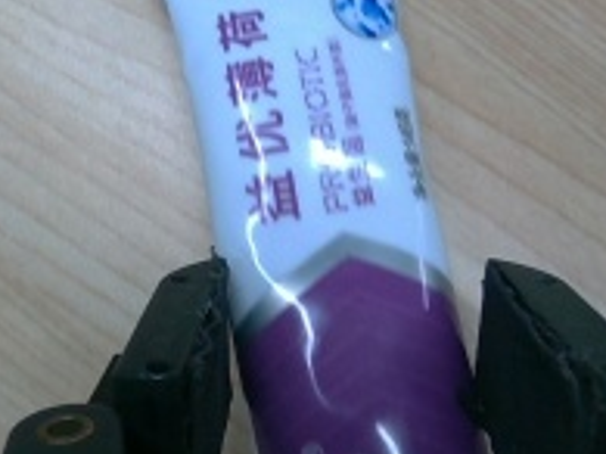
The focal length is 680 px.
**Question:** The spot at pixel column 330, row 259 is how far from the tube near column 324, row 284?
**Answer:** 0.004 m

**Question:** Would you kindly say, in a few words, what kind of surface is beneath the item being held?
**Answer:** A light wood-grain surface.

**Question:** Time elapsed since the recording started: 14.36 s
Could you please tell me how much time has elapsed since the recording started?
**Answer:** 14.36 seconds have elapsed since the recording started.

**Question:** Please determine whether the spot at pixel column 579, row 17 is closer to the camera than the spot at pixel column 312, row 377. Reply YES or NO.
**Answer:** NO

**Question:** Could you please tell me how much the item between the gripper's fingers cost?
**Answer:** Sorry, the photo can't show that.

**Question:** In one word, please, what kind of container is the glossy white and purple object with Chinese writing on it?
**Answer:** Tube

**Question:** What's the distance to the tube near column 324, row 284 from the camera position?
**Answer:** 0.092 m

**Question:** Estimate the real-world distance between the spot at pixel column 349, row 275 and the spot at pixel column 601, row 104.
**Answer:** 0.069 m

